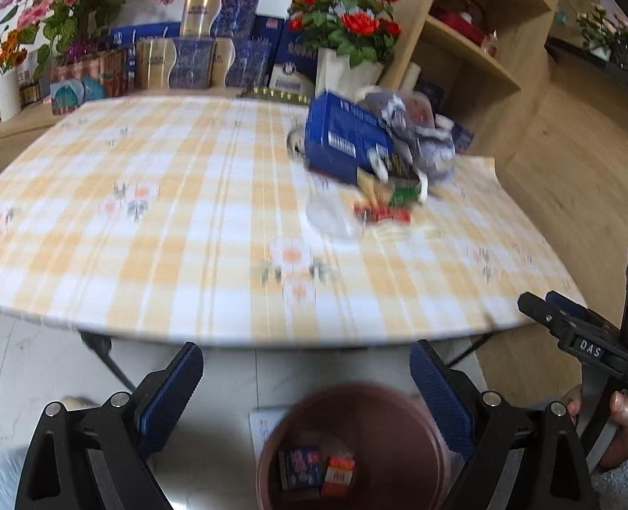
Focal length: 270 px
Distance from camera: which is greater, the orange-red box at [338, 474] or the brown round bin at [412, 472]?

The orange-red box.

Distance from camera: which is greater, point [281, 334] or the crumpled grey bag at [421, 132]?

The crumpled grey bag at [421, 132].

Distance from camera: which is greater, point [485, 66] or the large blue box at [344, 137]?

Point [485, 66].

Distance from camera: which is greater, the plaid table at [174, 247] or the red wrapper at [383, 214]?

The red wrapper.

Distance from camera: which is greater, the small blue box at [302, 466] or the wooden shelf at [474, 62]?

The wooden shelf.

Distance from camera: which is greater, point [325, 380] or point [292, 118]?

Point [325, 380].

